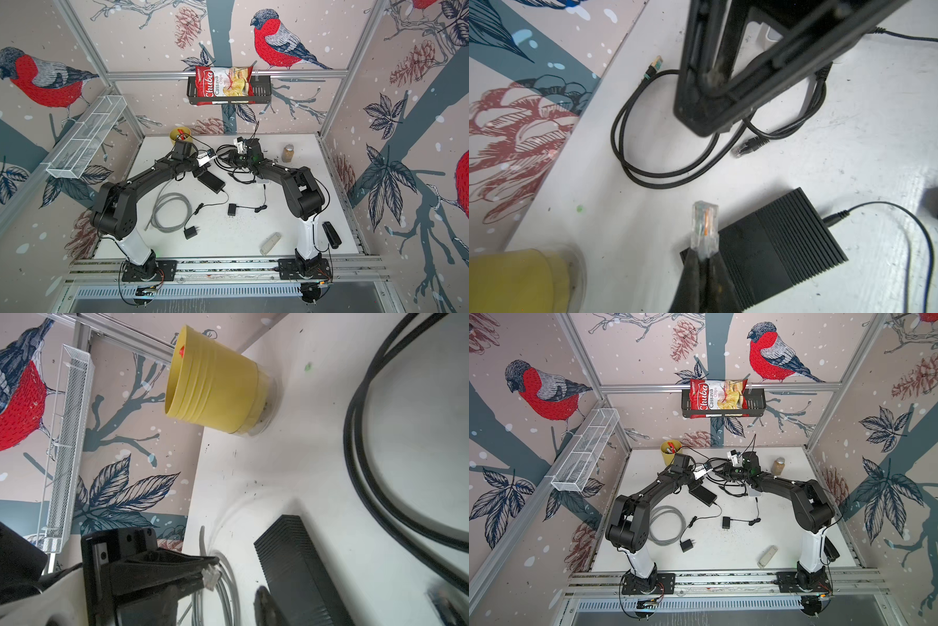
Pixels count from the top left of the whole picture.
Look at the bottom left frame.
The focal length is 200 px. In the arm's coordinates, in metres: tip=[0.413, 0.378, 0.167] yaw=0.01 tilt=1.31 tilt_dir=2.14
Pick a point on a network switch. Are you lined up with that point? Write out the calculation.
Network switch: pixel (293, 584)
Spot straight below the gripper: (383, 594)
Error right in the picture ~ -0.067 m
Error up in the picture ~ 0.010 m
Picture right, in the arm's axes = (cos(yaw), sin(yaw)) = (cos(0.01), sin(0.01)) = (1.000, 0.010)
Picture up, in the arm's axes = (-sin(yaw), cos(yaw)) = (-0.010, 1.000)
Move = error right * picture right + error up * picture up = -0.067 * (1.000, 0.010) + 0.010 * (-0.010, 1.000) = (-0.067, 0.009) m
New position = tip + move = (0.413, 0.378) + (-0.067, 0.009) = (0.346, 0.387) m
Length of the move = sqrt((-0.067)**2 + 0.009**2) = 0.068 m
Lined up (within 0.02 m)? 0.068 >= 0.02, so no
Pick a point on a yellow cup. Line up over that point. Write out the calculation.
Yellow cup: pixel (210, 381)
Spot straight below the gripper: (383, 594)
Error right in the picture ~ -0.054 m
Error up in the picture ~ 0.230 m
Picture right, in the arm's axes = (cos(yaw), sin(yaw)) = (cos(0.01), sin(0.01)) = (1.000, 0.010)
Picture up, in the arm's axes = (-sin(yaw), cos(yaw)) = (-0.010, 1.000)
Move = error right * picture right + error up * picture up = -0.054 * (1.000, 0.010) + 0.230 * (-0.010, 1.000) = (-0.056, 0.229) m
New position = tip + move = (0.413, 0.378) + (-0.056, 0.229) = (0.357, 0.607) m
Length of the move = sqrt((-0.056)**2 + 0.229**2) = 0.236 m
Already lined up (within 0.02 m)? 0.236 >= 0.02, so no
